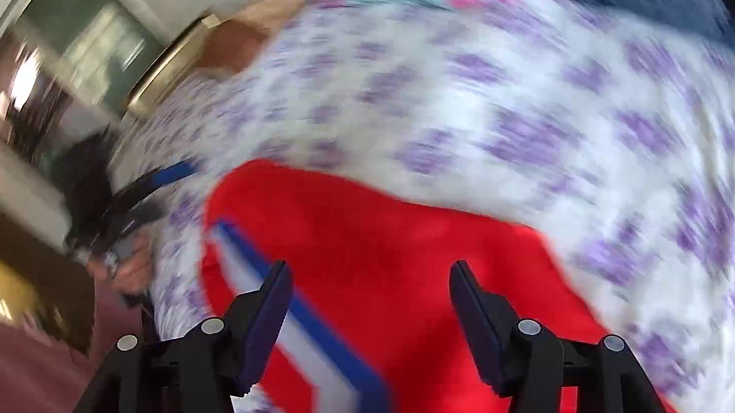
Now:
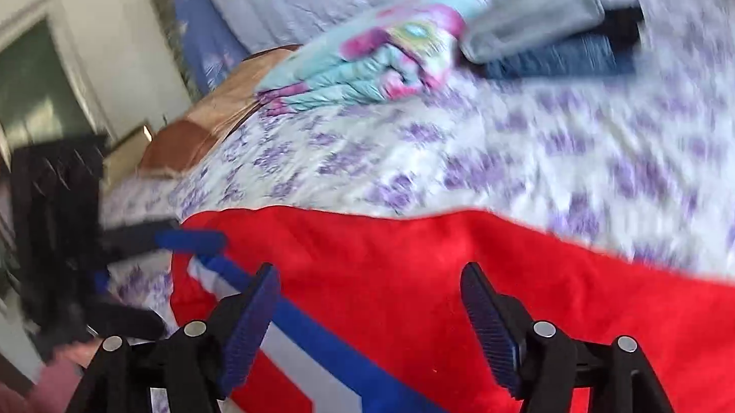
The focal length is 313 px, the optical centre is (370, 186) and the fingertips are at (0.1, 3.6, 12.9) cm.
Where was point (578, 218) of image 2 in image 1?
[617, 258]
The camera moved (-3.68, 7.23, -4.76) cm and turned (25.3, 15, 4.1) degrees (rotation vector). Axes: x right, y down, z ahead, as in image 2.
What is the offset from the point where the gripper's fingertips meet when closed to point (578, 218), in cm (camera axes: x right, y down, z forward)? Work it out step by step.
In image 1: (617, 258)
Lens distortion: large, but it mostly cancels out here
Corrected for the turn = (617, 258) rotated by (-25.3, -15, -4.1) degrees = (546, 386)
Disparity in y = 386 - 218 = 168 px
Pixels from centre = 386 - 186 = 200 px
Depth = (focal length * move down - pixels from centre * move ahead) / disparity = (313 * 7.23 - 200 * (-4.76)) / 168 = (2262.99 - (-952)) / 168 = 3214.99 / 168 = 19.1 cm
Right of the camera: about 15.2 cm
Down from the camera: about 2.4 cm
From the fingertips = (right, down, depth) - fingertips = (15.2, 2.4, 19.1) - (0.1, 3.6, 12.9) = (15.1, -1.2, 6.2) cm
Between the fingers? no
